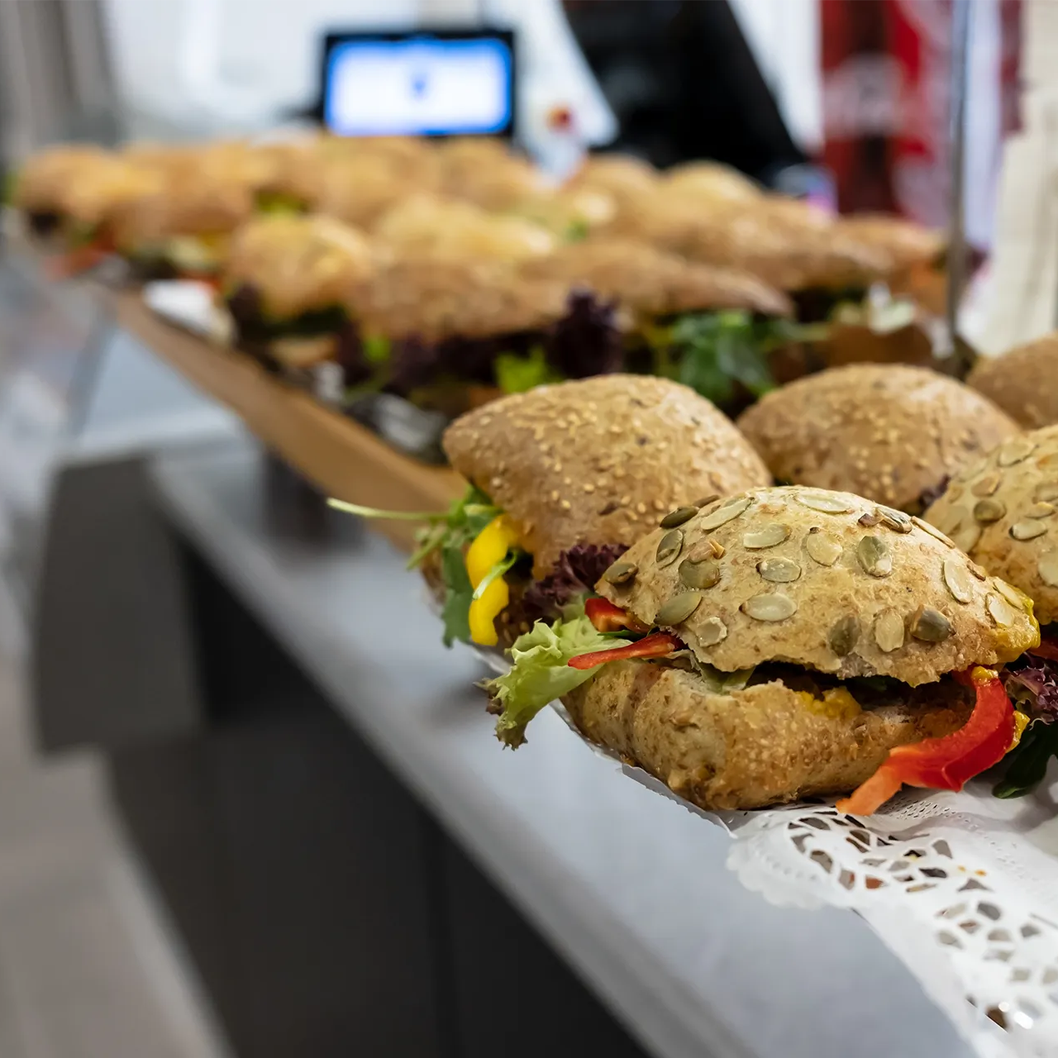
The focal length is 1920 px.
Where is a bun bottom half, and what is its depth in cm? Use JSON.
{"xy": [750, 735], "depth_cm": 43.8}
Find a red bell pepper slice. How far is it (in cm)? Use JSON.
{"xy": [945, 750], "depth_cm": 44.3}
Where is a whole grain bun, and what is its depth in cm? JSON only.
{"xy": [817, 588], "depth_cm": 45.1}
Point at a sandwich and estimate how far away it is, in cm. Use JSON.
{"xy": [784, 654], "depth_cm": 44.5}
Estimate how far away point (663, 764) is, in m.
0.448
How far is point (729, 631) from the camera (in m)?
0.448
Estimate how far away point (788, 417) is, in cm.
62.4
